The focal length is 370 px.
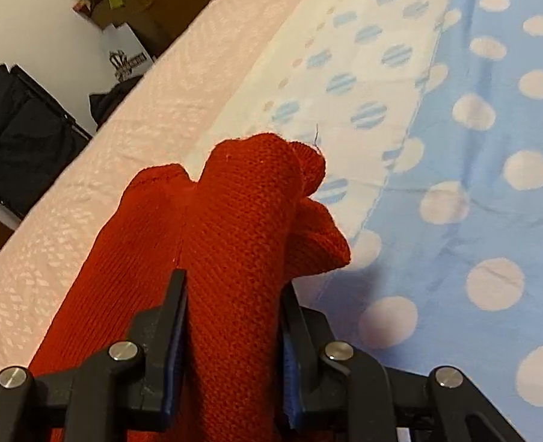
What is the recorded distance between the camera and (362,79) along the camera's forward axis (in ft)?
0.886

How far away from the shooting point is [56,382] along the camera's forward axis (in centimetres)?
6.6

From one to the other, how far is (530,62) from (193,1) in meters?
1.666

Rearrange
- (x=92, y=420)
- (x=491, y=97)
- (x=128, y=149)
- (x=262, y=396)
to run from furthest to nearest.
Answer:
(x=128, y=149)
(x=491, y=97)
(x=262, y=396)
(x=92, y=420)

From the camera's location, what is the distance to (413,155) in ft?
0.684

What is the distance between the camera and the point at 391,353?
0.520ft

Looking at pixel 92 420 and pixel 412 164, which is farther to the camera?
pixel 412 164

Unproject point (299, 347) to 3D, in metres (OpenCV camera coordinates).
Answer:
(0.007, 0.029, 0.082)

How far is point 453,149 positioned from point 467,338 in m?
0.107

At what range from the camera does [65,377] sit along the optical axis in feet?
0.220

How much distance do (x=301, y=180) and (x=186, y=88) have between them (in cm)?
37.8

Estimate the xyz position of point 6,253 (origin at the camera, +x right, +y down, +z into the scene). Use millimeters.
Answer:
(-417, 64, 477)

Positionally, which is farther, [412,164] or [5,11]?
[5,11]

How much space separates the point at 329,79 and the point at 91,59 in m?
1.788

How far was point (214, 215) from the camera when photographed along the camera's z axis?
102 mm

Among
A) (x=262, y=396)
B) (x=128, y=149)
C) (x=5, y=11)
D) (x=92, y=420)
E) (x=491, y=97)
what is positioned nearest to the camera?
(x=92, y=420)

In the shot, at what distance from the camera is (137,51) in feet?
5.275

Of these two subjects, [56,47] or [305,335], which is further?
[56,47]

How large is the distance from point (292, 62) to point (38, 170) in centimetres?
148.6

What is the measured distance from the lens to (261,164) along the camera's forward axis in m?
0.105

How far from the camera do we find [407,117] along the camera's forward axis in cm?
22.6

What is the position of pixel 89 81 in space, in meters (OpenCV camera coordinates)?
(-0.932, -0.711, 1.643)
